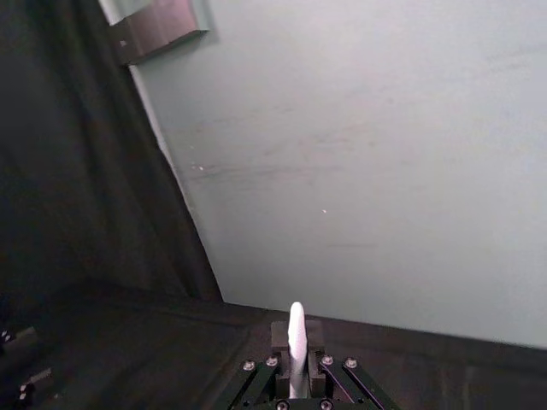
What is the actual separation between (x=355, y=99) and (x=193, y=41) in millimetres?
391

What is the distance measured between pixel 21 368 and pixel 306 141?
0.676 metres

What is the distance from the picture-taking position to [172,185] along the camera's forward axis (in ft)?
3.037

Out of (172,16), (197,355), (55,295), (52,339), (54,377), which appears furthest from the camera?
(55,295)

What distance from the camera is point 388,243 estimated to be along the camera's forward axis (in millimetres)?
734

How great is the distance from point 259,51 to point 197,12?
0.505ft

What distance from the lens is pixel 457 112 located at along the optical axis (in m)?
0.571

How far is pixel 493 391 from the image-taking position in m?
0.327

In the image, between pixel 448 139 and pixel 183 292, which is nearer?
pixel 448 139

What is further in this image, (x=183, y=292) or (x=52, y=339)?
(x=183, y=292)

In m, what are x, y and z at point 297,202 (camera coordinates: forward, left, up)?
(0.802, -0.057, 0.006)

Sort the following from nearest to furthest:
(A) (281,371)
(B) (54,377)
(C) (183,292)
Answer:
(A) (281,371), (B) (54,377), (C) (183,292)

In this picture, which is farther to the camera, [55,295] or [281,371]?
[55,295]

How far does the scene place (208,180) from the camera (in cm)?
90.9

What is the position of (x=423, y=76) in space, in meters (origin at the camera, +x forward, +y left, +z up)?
(0.573, -0.258, 0.221)

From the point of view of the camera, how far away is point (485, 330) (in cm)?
71.4

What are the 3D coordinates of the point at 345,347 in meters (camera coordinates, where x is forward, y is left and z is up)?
(0.426, -0.092, -0.180)

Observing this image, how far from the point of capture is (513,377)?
1.092ft

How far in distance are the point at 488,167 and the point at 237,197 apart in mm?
562

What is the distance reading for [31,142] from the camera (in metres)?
0.758

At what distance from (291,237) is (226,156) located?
0.260 meters

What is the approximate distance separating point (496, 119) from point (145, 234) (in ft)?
2.819

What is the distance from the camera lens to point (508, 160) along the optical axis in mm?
565
